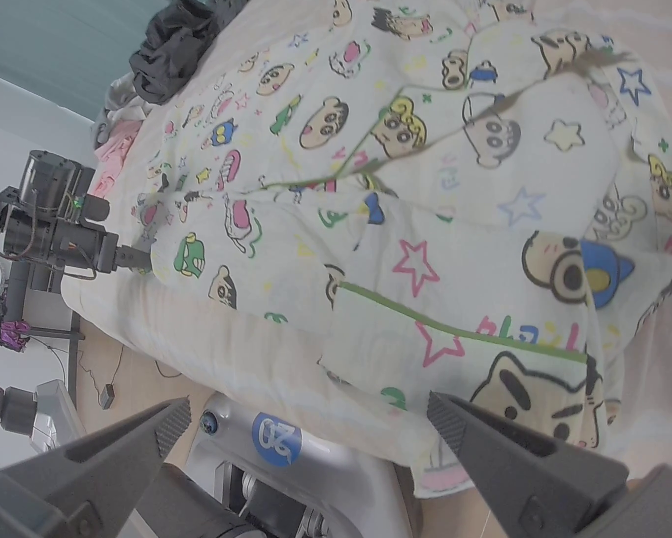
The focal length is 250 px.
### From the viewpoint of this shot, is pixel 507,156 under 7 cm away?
No.

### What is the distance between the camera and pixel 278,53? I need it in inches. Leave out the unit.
10.1

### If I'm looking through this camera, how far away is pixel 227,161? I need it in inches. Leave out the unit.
9.7

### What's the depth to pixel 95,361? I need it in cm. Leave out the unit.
132.1

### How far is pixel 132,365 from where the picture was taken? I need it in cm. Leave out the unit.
105.7

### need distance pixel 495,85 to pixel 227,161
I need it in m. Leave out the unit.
0.248

